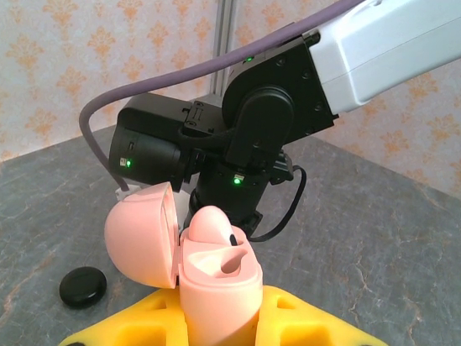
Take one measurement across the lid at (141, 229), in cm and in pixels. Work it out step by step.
Real span ≈ 2.3 cm
Edge pixels: (141, 190), (141, 283)
Apparent span = 283 − 190 = 93 px
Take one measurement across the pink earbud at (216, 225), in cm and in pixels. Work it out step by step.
Real span ≈ 1.2 cm
Edge pixels: (190, 222), (231, 227)
Apparent span = √((231 − 190)² + (227 − 222)²) = 41 px
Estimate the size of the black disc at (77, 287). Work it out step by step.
Real span ≈ 4.8 cm
Edge pixels: (60, 287), (106, 287)
Apparent span = 106 − 60 = 46 px
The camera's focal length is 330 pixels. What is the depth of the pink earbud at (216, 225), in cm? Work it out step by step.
Depth = focal length × real span ÷ apparent span = 330 × 1.2 ÷ 41 = 9.7 cm
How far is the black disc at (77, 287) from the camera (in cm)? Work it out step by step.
Depth = focal length × real span ÷ apparent span = 330 × 4.8 ÷ 46 = 34.4 cm
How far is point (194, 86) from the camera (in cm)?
87.9
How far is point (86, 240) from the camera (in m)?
0.435
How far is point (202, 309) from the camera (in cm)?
7.1
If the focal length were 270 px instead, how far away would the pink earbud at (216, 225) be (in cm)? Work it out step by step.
Depth = focal length × real span ÷ apparent span = 270 × 1.2 ÷ 41 = 7.9 cm
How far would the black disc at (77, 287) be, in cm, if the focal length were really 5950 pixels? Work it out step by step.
Depth = focal length × real span ÷ apparent span = 5950 × 4.8 ÷ 46 = 620.9 cm
